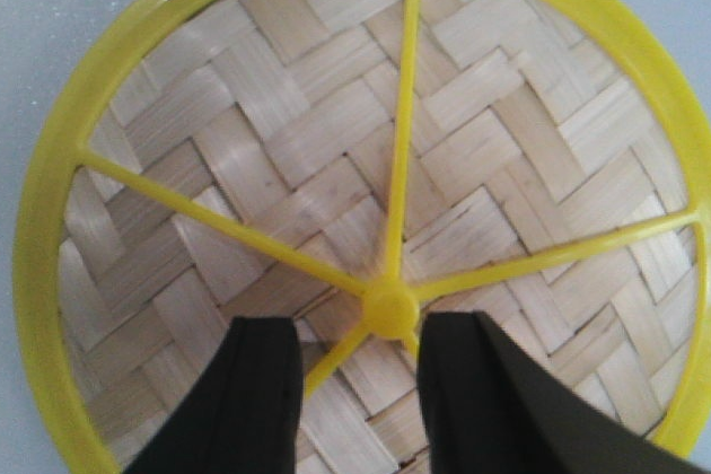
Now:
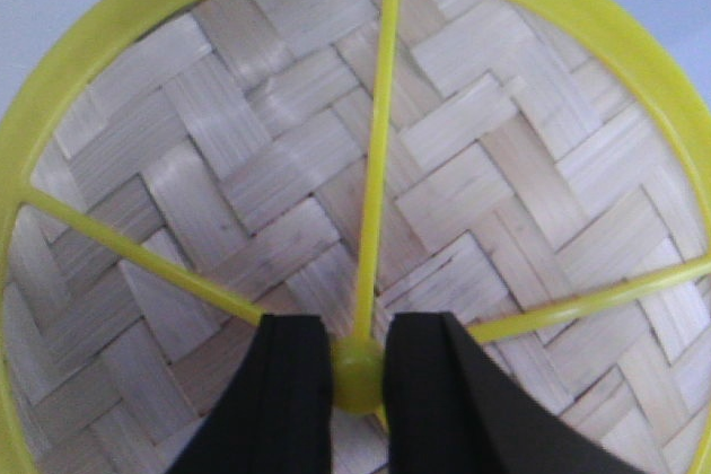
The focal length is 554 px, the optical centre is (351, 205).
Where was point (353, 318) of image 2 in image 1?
moved
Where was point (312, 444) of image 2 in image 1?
on the gripper
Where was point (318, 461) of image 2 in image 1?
on the gripper
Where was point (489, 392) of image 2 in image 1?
on the gripper
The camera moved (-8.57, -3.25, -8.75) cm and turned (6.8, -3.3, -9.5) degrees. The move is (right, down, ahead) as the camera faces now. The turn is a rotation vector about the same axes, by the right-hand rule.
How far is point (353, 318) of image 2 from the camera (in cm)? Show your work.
Same point in image 1: it moved, so can't triangulate
Estimated depth ≈ 13.7 cm
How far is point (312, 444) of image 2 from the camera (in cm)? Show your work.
Same point in image 1: it moves with the camera, so can't triangulate
Estimated depth ≈ 8.2 cm
